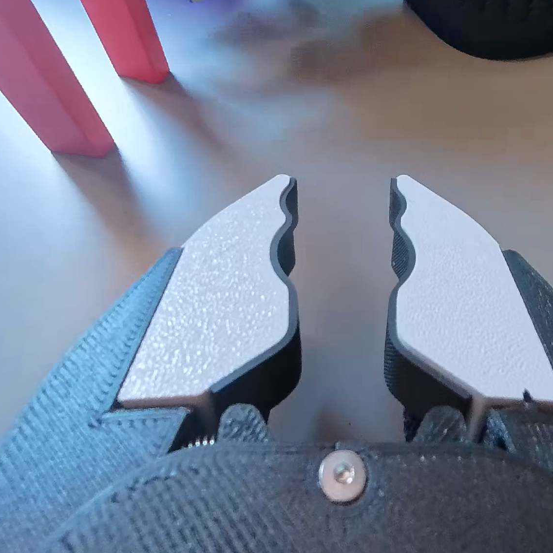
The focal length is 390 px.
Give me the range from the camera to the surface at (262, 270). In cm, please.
I'd say 9.0 centimeters.
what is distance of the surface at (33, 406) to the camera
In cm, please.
Looks like 7.4 centimeters.
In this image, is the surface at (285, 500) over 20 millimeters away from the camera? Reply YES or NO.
YES
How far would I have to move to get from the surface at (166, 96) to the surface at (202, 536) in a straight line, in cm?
It's about 23.6 centimeters.
